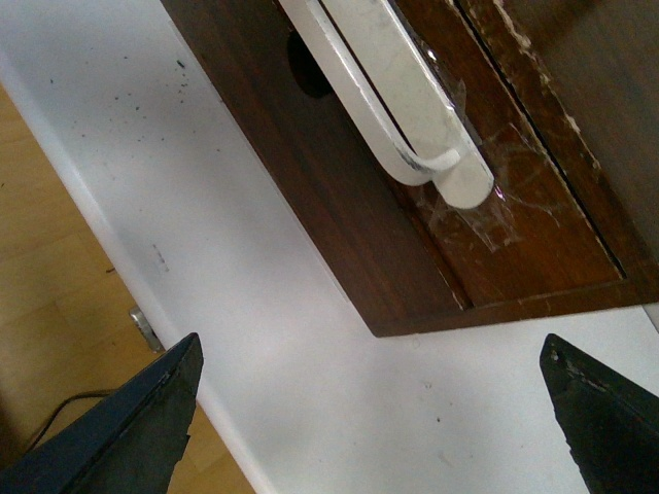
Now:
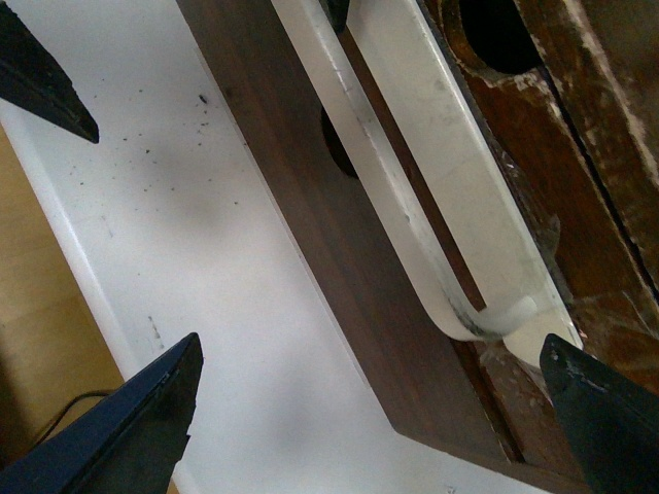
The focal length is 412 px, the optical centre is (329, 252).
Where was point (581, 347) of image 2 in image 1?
[492, 179]
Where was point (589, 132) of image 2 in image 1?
[471, 9]
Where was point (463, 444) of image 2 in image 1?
[427, 311]
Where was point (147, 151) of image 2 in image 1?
[137, 108]
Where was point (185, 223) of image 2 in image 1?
[176, 168]
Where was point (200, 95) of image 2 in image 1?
[177, 60]
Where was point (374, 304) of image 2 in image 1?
[344, 210]
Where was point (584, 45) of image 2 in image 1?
out of view
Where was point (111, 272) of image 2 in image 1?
[117, 209]
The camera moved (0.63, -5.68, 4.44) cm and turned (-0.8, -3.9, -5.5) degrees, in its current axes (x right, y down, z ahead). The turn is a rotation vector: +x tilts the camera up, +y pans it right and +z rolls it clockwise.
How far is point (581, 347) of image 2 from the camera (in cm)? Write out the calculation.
Match in image 1: (492, 179)
Lens distortion: small
Without the rotation = (492, 179) rotated by (0.8, 3.9, 5.5) degrees = (533, 189)
Disparity in y = 189 - 347 = -158 px
Pixels from centre = 189 - 252 = -63 px
Depth = (focal length * move down - pixels from centre * move ahead) / disparity = (412 * (-5.68) - (-63) * 4.44) / (-158) = (-2340.16 - (-279.72)) / (-158) = -2060.44 / (-158) = 13.0 cm
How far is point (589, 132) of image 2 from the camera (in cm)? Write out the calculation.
Match in image 1: (471, 9)
Lens distortion: small
Without the rotation = (471, 9) rotated by (0.8, 3.9, 5.5) degrees = (529, 11)
Disparity in y = 11 - 132 = -121 px
Pixels from centre = 11 - 252 = -241 px
Depth = (focal length * move down - pixels from centre * move ahead) / disparity = (412 * (-5.68) - (-241) * 4.44) / (-121) = (-2340.16 - (-1070.04)) / (-121) = -1270.12 / (-121) = 10.5 cm
